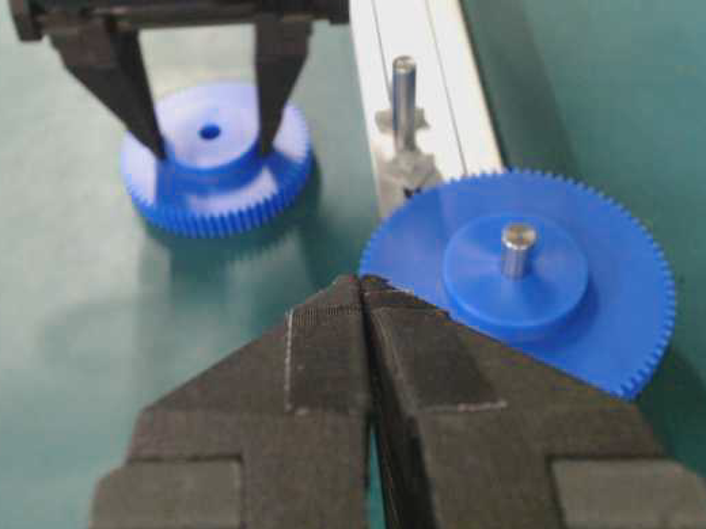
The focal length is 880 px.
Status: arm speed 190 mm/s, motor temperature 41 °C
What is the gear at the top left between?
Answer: The jaws of a dark gripper
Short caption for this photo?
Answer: Robot grippers working with blue gears
Checking: how far is the shaft @ (x=403, y=101) from my camera right now?
Answer: 41.0 centimeters.
Is it the point at (x=349, y=487) or the point at (x=289, y=159) that's closer to the camera?
Answer: The point at (x=349, y=487).
The point at (x=384, y=153) is it farther from camera than the point at (x=246, y=364)? Reply YES or NO.
Answer: YES.
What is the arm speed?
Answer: The arm speed is 190 mm/s.
Estimate the distance that separates the point at (x=49, y=404) and the shaft @ (x=403, y=101).
Answer: 21.2 centimeters.
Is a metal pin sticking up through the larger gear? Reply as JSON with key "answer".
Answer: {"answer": "yes"}
